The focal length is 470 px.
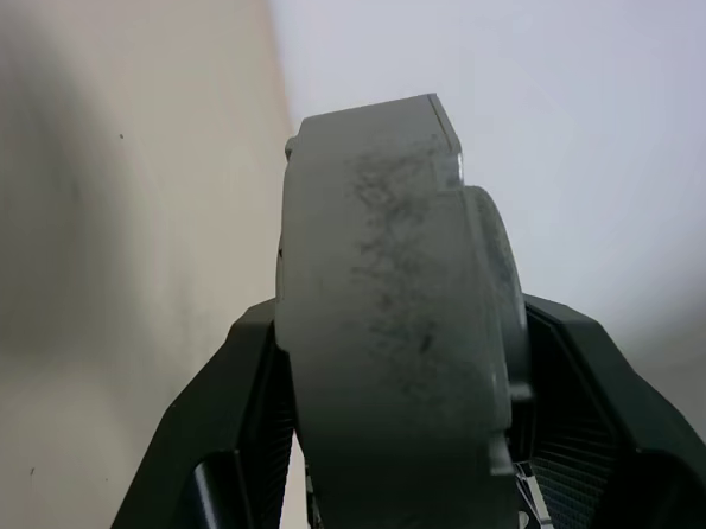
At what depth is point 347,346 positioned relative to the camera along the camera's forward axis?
6.5 cm

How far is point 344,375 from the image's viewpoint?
0.065m

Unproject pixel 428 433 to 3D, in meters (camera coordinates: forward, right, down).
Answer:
(0.063, 0.010, 0.023)

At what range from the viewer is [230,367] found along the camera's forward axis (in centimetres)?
6.9

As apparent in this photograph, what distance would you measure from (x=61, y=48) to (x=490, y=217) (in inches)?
6.01

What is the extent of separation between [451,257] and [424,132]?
29mm

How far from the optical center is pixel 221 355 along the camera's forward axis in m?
0.071

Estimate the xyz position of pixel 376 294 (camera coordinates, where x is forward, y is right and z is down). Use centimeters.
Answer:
(6.7, 0.3, 0.4)

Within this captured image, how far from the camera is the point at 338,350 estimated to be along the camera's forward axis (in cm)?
6.5

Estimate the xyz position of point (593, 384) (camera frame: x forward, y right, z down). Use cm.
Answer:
(6.2, 3.3, 1.6)

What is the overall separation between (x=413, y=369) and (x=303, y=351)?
0.051 feet

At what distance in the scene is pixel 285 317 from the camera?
0.068 meters

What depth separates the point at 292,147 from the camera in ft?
0.317

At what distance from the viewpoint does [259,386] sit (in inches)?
2.62

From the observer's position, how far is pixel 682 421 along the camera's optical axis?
60mm
